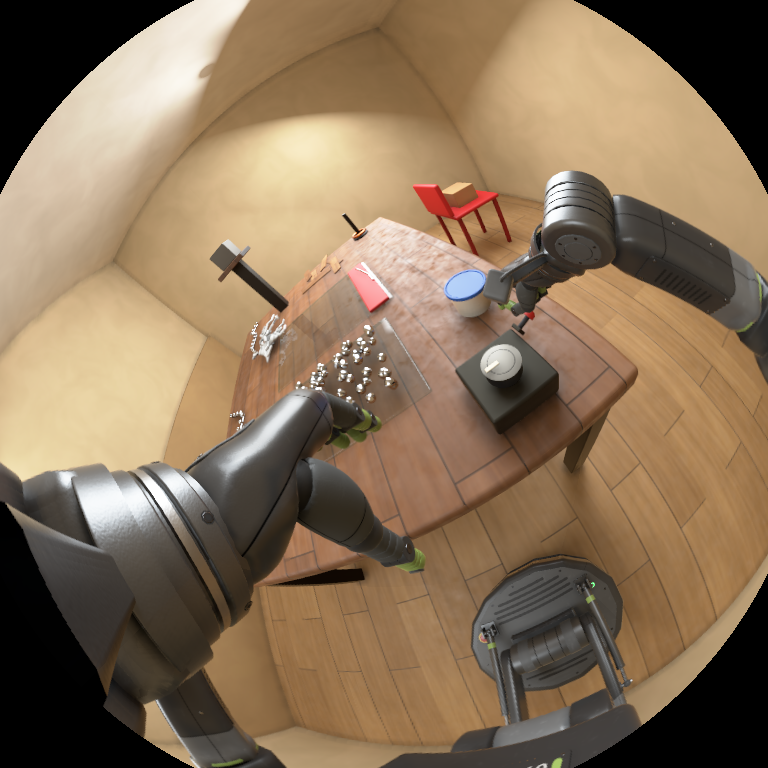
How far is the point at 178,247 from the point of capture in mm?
1867

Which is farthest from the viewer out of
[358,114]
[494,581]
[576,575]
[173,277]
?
[173,277]

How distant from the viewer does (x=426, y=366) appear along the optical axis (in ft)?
1.950

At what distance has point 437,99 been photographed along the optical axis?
150.7 centimetres

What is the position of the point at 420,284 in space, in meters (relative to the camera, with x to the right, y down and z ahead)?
(0.117, -0.320, 0.783)

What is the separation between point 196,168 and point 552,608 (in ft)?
12.429

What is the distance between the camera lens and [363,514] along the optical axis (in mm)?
101

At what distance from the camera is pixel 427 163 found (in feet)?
6.802

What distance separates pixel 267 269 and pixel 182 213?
1220 millimetres

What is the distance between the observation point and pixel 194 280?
2181mm

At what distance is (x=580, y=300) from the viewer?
1.163m

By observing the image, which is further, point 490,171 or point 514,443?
point 490,171

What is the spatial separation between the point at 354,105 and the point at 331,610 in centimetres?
404.3

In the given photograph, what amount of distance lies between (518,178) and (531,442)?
2.853 metres

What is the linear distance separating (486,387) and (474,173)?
3.234 metres

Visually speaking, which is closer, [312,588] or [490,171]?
[312,588]

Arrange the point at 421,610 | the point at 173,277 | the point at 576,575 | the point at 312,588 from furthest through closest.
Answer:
the point at 173,277, the point at 312,588, the point at 421,610, the point at 576,575

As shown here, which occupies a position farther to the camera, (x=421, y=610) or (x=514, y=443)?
(x=421, y=610)

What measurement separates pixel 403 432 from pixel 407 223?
2784mm

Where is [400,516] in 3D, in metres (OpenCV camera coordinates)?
(0.031, 0.248, 0.438)

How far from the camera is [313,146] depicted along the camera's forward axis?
5.551 feet

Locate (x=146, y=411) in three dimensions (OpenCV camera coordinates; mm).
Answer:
(-1949, 226, 1475)

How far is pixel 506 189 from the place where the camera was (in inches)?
83.04
